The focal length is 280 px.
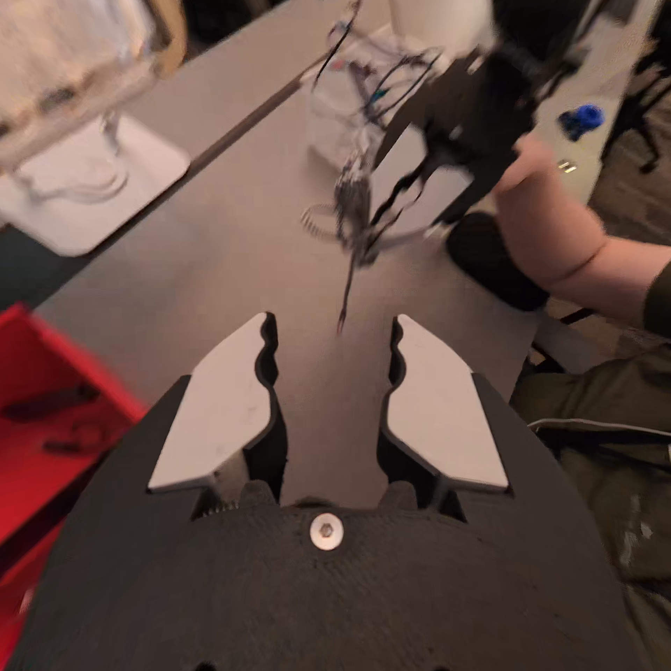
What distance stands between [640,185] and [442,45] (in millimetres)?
1872

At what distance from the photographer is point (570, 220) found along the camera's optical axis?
0.35m

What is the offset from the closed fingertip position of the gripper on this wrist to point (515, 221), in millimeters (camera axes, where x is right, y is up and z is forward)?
(229, 136, 214)

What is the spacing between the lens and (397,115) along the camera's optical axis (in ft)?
0.70

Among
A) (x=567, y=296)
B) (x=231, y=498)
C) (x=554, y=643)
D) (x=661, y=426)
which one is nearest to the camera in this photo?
(x=554, y=643)

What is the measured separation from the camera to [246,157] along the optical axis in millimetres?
462

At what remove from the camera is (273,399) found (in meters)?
0.08

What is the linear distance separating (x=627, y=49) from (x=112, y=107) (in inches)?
53.53

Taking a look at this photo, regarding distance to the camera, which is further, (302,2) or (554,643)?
(302,2)

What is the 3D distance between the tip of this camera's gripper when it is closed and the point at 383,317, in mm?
278

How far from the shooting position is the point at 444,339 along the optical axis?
16.42 inches

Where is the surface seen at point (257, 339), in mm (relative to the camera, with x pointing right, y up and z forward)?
(-30, -2, 107)

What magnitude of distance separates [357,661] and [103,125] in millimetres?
604

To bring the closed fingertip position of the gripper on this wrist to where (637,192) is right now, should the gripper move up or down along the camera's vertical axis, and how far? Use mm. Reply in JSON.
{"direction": "up", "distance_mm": 844}

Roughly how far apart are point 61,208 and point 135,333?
211 mm

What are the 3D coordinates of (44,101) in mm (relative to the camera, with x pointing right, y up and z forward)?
(-267, 215, 258)

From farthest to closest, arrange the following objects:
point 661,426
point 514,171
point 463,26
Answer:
point 463,26
point 661,426
point 514,171

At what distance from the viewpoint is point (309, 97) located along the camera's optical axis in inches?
16.24

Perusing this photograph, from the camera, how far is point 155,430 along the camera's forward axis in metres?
0.07

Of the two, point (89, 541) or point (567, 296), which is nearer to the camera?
point (89, 541)

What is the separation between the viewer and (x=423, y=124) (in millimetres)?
211

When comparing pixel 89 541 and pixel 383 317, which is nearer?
pixel 89 541

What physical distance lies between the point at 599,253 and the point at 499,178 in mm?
290

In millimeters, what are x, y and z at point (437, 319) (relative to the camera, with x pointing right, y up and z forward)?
(154, 23, 425)

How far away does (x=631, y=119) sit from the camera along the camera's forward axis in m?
1.42

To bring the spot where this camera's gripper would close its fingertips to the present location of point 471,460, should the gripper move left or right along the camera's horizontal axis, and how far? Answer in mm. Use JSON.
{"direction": "right", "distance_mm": 32}

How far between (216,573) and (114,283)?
43.1 centimetres
